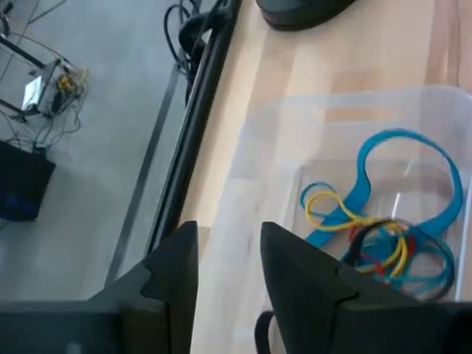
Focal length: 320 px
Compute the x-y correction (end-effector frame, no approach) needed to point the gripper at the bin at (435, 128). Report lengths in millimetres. 161 mm right; 12 mm up.
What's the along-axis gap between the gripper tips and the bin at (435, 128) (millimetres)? 135 mm.
